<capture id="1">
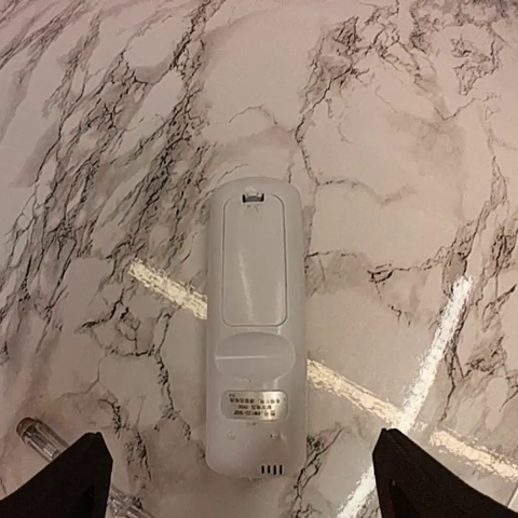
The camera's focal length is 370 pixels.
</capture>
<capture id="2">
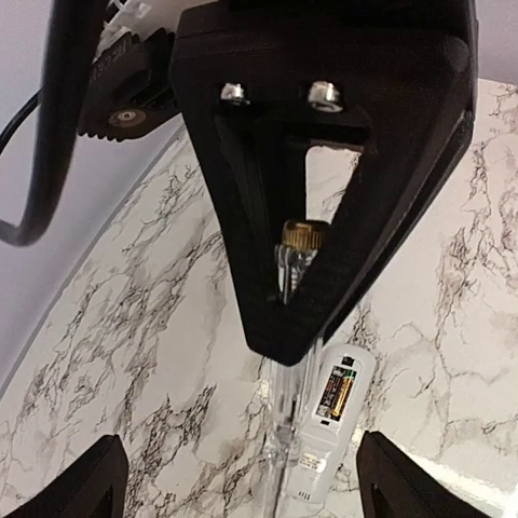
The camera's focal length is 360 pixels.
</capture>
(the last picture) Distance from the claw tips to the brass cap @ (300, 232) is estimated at 0.06 m.
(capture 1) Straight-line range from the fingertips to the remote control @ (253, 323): 0.07 m.
